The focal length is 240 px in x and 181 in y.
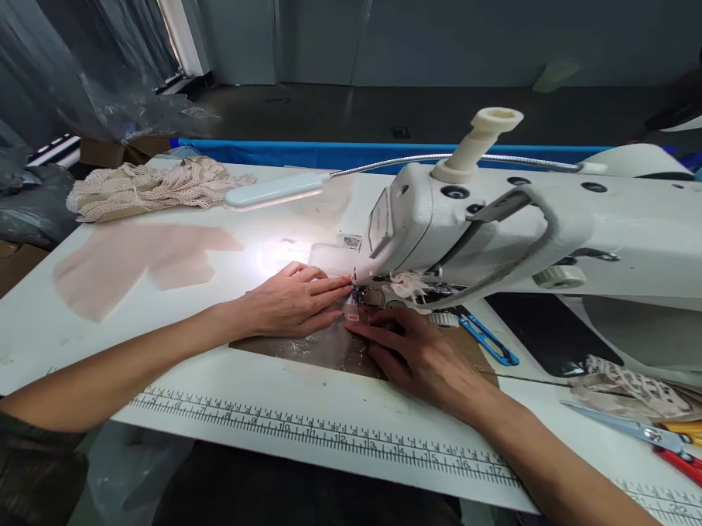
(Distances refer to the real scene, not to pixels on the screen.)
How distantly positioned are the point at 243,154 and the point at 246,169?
0.156m

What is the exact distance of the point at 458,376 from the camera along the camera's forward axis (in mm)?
248

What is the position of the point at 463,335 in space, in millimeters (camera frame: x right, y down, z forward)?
(119, 108, 327)

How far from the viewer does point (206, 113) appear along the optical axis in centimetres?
157.7

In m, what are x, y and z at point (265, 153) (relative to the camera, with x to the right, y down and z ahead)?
(-0.200, -0.349, 0.530)

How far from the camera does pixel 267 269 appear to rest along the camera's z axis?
319mm

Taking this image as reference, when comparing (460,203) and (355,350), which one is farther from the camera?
(355,350)

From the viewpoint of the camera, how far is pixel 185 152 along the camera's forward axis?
1.561 ft

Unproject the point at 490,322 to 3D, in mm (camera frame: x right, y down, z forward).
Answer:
(154, 91, 346)

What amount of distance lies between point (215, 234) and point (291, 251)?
126 mm

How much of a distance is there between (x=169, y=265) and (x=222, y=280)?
0.085 metres

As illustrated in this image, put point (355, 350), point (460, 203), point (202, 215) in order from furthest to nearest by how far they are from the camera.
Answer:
point (202, 215)
point (355, 350)
point (460, 203)

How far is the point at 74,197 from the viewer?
0.249 m

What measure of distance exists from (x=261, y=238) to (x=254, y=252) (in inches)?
1.32

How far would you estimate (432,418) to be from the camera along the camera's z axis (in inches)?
10.59

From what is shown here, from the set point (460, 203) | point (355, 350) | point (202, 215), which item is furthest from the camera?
point (202, 215)

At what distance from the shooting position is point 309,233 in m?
0.370

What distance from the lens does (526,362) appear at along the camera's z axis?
12.95 inches

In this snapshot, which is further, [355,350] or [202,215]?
[202,215]

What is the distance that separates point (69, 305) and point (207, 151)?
1.673 feet

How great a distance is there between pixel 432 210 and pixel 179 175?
360mm

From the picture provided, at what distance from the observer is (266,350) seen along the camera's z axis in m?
0.262
